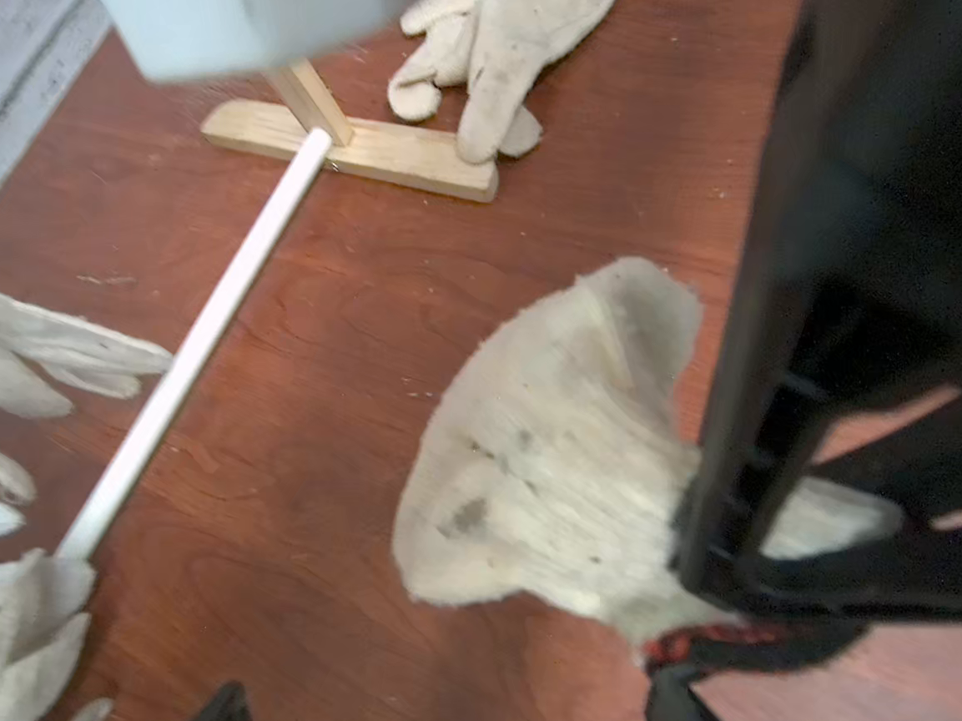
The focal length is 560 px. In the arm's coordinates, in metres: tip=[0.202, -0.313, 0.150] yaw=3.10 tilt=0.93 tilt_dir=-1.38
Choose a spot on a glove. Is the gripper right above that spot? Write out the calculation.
Glove: at (519, 8)
Where the gripper would land: (562, 675)
Offset right in the picture: about 0.006 m (measured in the arm's xy plane; from this camera angle, the point appears left of the landing spot)
Offset up in the picture: about 0.324 m
Picture right, in the arm's axes = (cos(yaw), sin(yaw)) = (cos(3.10), sin(3.10)) = (-0.999, 0.042)
Picture up, in the arm's axes = (-sin(yaw), cos(yaw)) = (-0.042, -0.999)
Move = offset right * picture right + offset up * picture up = 0.006 * (-0.999, 0.042) + 0.324 * (-0.042, -0.999) = (-0.020, -0.323) m
Goal = tip + move = (0.202, -0.313) + (-0.020, -0.323) = (0.182, -0.636) m
Length of the move = sqrt((-0.020)^2 + (-0.323)^2) = 0.324 m
Lined up (within 0.02 m)? 0.324 >= 0.02, so no
